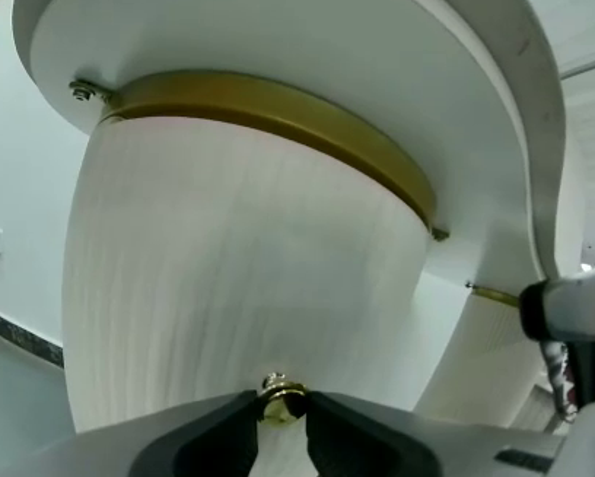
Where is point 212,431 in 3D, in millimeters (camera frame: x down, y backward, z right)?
(65, -54, -29)

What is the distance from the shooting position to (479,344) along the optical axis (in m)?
0.43

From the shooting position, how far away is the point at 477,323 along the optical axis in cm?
47.0

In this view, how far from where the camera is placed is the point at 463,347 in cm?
47.4

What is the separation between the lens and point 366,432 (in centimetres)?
5.5

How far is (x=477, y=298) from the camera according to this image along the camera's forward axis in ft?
1.65

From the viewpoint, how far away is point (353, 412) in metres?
0.07

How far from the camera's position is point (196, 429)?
0.169 ft

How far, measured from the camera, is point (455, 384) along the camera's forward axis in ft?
1.41

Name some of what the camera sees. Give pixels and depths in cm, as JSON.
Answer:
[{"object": "brass drawer knob", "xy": [280, 400], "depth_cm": 8.5}]

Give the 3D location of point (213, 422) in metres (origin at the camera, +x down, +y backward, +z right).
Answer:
(0.064, -0.058, -0.030)
